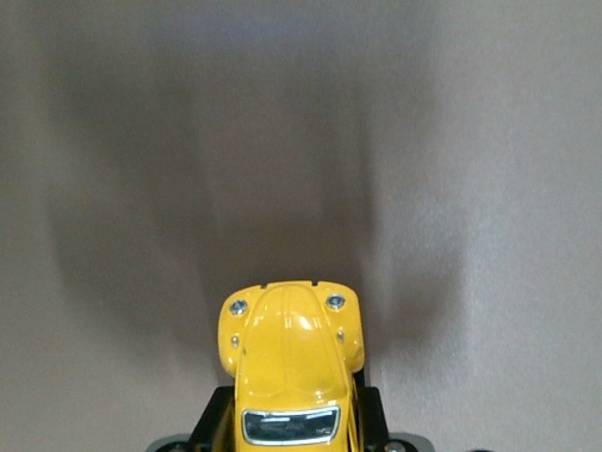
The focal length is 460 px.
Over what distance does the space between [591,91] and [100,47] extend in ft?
0.500

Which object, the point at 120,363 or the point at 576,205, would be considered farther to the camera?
the point at 120,363

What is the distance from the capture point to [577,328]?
0.146 m

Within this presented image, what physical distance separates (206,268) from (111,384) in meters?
0.057

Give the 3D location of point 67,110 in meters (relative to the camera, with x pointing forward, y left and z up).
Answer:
(0.154, 0.075, 0.037)

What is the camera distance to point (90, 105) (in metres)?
0.153

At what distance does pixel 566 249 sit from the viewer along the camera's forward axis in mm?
143

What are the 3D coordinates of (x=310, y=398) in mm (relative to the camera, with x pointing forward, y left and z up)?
(130, -3, -49)

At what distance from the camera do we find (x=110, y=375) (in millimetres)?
167

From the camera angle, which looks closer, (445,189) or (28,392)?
(445,189)

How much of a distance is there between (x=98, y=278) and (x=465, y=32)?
14.4cm

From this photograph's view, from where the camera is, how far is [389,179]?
0.146 m

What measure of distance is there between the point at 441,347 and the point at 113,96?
0.445ft

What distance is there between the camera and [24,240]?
0.163 meters

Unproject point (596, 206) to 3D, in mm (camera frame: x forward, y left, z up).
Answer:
(140, -93, 6)

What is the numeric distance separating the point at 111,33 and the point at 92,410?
0.131m

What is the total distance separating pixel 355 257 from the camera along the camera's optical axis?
15.2cm

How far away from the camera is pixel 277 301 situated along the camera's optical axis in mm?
140

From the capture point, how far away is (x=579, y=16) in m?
0.132

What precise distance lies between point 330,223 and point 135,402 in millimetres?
96
